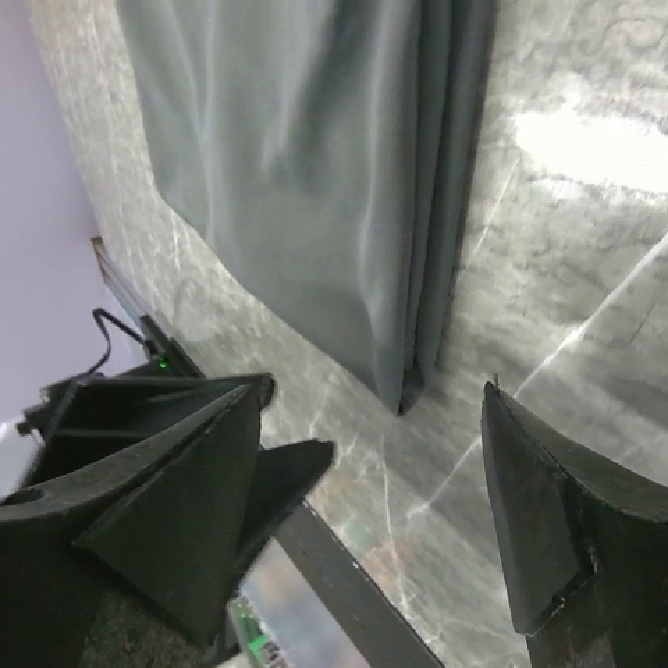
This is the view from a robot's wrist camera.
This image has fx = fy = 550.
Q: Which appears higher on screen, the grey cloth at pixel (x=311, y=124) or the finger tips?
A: the grey cloth at pixel (x=311, y=124)
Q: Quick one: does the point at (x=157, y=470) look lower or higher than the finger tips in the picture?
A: lower
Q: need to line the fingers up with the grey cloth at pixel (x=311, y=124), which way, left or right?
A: left
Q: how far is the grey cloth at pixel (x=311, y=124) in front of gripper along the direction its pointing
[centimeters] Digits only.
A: 7.9
